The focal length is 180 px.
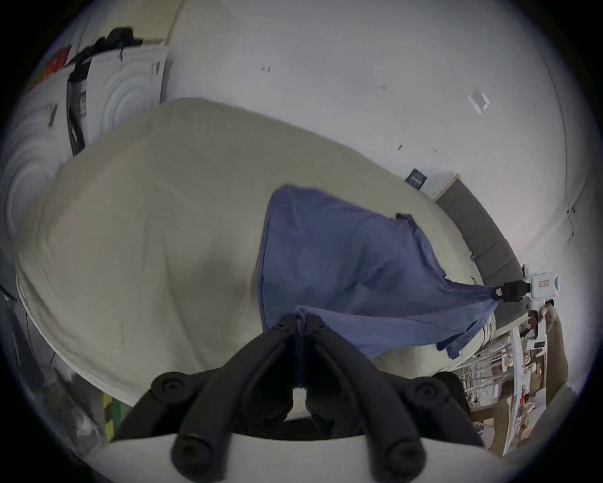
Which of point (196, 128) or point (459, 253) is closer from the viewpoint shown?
point (196, 128)

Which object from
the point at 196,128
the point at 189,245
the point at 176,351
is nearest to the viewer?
the point at 176,351

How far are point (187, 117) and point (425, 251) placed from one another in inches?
39.58

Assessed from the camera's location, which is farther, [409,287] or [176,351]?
[409,287]

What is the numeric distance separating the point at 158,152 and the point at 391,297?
66.6cm

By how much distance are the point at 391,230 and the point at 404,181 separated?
85.9cm

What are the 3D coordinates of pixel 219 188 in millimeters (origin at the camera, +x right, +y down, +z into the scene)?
(-171, -112, 336)

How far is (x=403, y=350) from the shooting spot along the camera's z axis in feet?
0.94

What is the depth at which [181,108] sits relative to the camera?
541mm

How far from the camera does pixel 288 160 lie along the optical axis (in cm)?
52.7

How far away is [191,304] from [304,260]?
196 mm

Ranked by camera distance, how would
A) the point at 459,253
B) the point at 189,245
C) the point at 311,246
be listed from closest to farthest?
the point at 189,245 → the point at 311,246 → the point at 459,253

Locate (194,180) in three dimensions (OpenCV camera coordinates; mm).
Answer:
(-228, -132, 320)

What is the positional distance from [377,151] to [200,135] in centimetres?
106.7

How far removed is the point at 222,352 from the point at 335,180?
21.97 inches

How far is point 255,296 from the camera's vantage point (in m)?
0.24

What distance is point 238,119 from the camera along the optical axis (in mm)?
635

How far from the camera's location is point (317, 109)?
0.85 metres

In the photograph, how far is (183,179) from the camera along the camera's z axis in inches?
12.15

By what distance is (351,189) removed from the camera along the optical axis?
57.1 centimetres

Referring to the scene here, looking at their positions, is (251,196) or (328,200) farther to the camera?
(328,200)

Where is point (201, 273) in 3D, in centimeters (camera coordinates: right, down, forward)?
(-14.3, 4.5, 22.7)

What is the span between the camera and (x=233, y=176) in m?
0.38
